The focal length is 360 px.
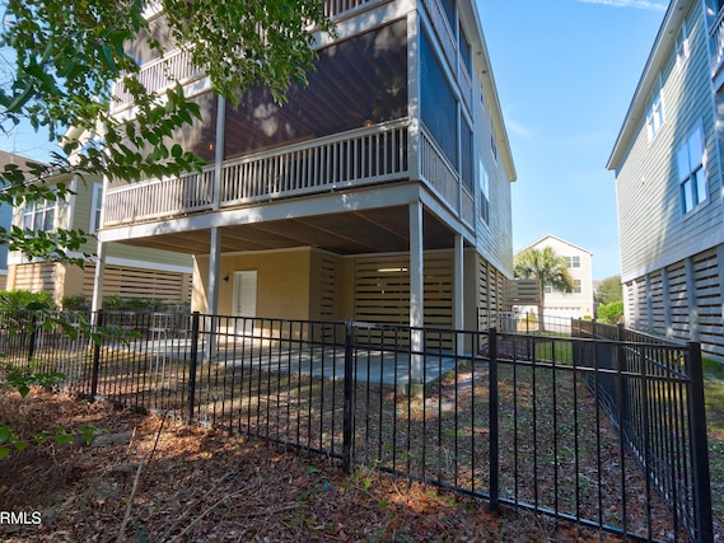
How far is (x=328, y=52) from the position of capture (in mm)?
6935

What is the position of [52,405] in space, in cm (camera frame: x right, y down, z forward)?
(-458, 198, 520)

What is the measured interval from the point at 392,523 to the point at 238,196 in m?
6.86

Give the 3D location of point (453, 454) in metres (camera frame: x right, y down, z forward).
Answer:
(0.96, 1.93, 3.88)

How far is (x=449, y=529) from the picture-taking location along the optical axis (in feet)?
8.75

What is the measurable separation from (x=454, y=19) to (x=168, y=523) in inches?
436

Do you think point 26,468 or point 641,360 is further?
point 26,468

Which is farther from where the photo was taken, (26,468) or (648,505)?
(26,468)

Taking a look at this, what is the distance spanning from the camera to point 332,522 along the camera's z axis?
2.75 metres

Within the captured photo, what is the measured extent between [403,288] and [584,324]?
465cm

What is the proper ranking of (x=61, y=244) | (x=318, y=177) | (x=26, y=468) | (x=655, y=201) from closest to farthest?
(x=61, y=244) → (x=26, y=468) → (x=318, y=177) → (x=655, y=201)

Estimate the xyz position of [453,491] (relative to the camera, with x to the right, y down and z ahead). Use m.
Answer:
(0.77, 1.86, 3.12)

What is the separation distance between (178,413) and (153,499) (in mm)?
1875

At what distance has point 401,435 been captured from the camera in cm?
439

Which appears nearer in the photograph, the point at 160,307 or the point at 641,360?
the point at 641,360

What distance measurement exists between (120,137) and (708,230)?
11.6 m

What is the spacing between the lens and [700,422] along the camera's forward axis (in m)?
2.29

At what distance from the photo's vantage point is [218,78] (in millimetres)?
5628

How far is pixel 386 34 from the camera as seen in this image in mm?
6467

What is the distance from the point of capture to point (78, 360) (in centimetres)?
581

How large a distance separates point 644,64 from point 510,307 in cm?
1091

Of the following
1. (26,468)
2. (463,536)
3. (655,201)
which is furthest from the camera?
(655,201)

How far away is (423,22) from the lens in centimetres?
640
